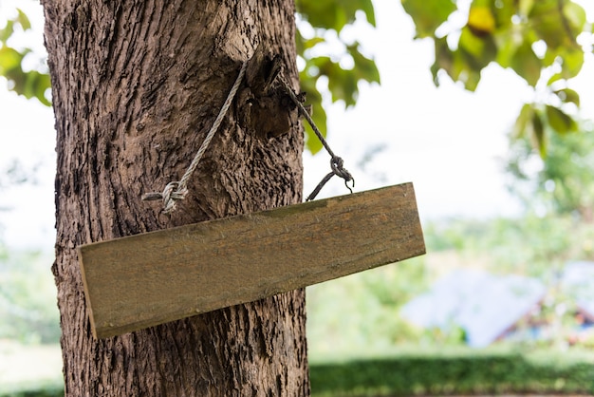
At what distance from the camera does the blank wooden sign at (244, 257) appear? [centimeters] Maybe 98.9 centimetres.
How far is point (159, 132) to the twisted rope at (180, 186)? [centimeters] 9.9 centimetres or so.
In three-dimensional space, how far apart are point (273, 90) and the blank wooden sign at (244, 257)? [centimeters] Around 21.8 centimetres.
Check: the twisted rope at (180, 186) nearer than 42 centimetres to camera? Nope.
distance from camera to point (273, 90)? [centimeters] Maybe 105.3 centimetres.
